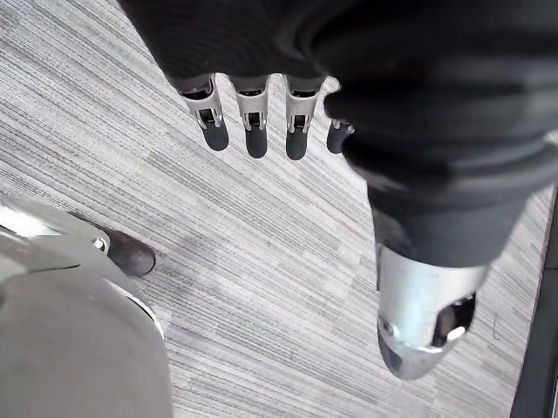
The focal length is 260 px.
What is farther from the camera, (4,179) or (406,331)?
(4,179)

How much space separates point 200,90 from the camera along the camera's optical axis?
12.4 cm

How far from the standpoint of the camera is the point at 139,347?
19.5 centimetres

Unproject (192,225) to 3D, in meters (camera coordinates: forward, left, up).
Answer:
(0.596, 0.213, -0.018)

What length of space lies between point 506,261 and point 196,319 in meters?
1.082

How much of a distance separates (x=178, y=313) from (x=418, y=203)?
0.622 metres

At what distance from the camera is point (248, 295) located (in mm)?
639

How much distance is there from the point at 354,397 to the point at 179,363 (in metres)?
0.493

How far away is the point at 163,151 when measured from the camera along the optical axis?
1.897 feet

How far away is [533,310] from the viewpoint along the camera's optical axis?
102.6 cm

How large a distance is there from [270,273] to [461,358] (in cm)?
70.9

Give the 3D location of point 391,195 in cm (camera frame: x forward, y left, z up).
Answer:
(6.6, -2.6, 0.5)

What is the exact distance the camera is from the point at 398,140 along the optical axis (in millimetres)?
58

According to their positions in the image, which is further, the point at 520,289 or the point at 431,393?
the point at 520,289

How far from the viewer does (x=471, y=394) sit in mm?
859

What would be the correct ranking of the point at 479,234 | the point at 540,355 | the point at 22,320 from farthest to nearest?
the point at 540,355, the point at 22,320, the point at 479,234

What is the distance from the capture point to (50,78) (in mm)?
505

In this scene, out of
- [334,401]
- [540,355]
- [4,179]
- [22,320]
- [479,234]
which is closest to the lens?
[479,234]

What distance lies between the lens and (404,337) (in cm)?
8.9

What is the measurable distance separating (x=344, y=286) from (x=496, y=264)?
622 mm

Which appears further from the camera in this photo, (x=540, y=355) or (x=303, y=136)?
(x=540, y=355)

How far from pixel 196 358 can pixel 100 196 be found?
40.0cm

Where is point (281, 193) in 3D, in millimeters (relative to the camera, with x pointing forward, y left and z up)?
(685, 14, 60)
